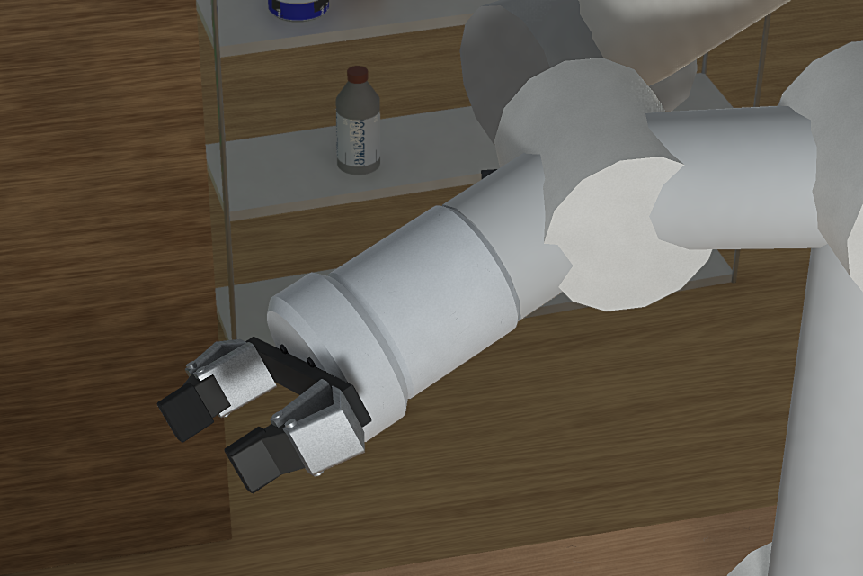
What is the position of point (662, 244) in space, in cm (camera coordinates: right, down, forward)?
(9.9, -1.9, 82.1)

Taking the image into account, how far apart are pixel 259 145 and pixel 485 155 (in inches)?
13.50

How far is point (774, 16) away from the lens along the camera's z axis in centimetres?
385.0

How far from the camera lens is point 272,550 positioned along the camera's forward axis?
8.492 ft

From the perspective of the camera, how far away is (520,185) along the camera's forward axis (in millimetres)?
814

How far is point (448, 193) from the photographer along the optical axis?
3.31 m

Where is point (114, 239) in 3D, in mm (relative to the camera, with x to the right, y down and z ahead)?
(-378, -57, 2277)

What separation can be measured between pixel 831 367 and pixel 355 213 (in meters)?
2.46

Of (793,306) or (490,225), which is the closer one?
(490,225)

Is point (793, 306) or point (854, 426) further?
point (793, 306)

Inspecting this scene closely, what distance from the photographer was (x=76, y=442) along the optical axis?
2440 millimetres

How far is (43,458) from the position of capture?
2.44 metres

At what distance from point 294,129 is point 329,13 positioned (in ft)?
2.69

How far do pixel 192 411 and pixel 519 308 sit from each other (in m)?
0.15

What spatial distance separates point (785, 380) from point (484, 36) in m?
2.01

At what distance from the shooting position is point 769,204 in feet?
2.57

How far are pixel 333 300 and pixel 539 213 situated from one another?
0.318ft

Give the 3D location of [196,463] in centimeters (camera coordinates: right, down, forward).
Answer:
(-30.8, 22.9, 250.7)

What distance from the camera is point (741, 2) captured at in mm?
917

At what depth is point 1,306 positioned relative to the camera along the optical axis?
7.525 feet

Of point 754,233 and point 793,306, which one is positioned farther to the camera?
point 793,306
